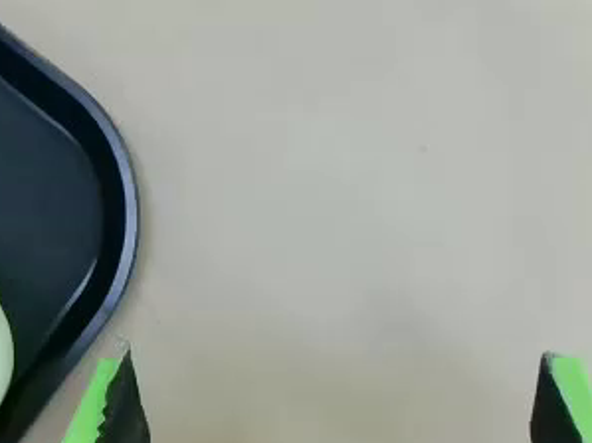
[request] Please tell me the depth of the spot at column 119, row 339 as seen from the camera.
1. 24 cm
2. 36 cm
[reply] 1
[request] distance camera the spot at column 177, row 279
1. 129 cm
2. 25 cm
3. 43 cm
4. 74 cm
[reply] 2
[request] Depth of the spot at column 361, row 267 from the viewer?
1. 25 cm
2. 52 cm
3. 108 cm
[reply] 1
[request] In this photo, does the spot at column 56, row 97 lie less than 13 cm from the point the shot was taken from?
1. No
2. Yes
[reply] 1
